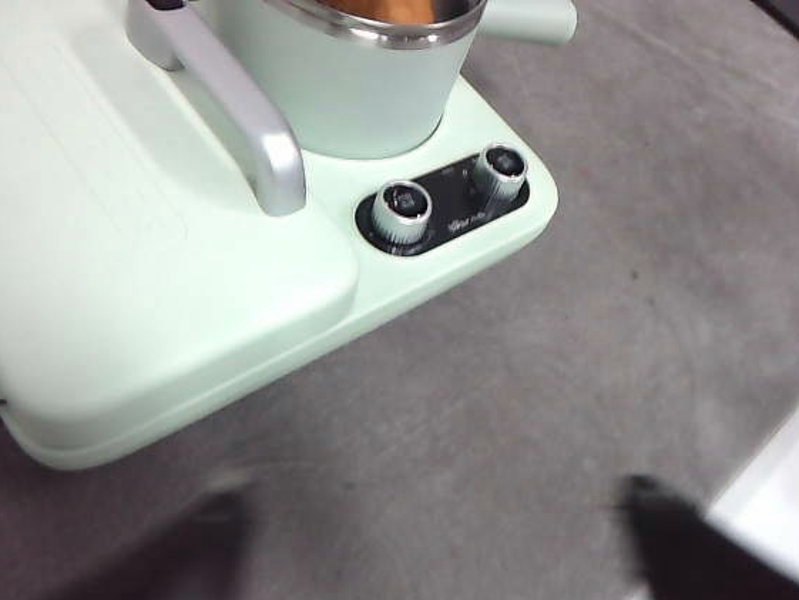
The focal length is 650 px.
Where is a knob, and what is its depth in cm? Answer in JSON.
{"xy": [402, 210], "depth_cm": 36.9}
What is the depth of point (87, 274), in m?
0.278
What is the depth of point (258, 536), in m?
0.330
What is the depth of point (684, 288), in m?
0.522
